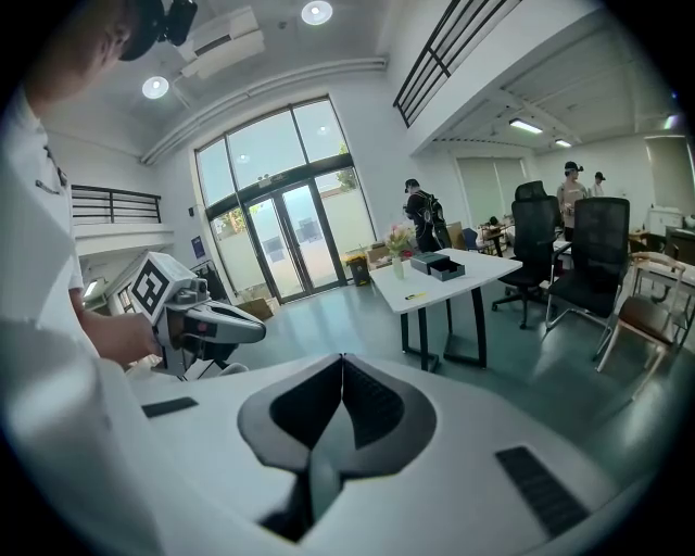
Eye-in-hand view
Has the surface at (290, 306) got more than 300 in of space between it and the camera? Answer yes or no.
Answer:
No.
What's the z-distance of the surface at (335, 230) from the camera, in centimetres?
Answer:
351.8 cm.
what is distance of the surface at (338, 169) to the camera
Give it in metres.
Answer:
3.193 m.
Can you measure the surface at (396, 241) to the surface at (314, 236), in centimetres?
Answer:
288.8 cm.
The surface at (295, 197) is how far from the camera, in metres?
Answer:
3.255 m.
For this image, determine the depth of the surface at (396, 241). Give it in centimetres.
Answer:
83.8 cm.
